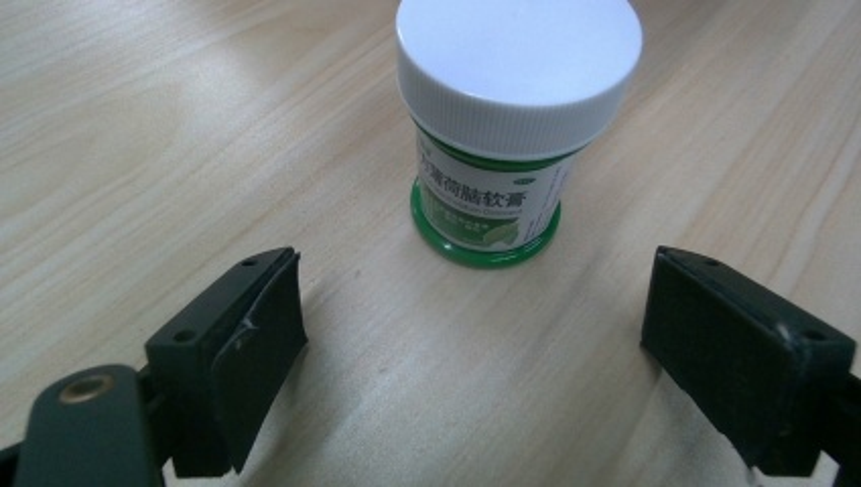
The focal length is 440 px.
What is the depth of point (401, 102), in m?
0.138
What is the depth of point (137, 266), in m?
0.110
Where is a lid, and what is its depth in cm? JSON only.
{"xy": [514, 65], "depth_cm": 6.6}
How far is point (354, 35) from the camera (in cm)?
15.3
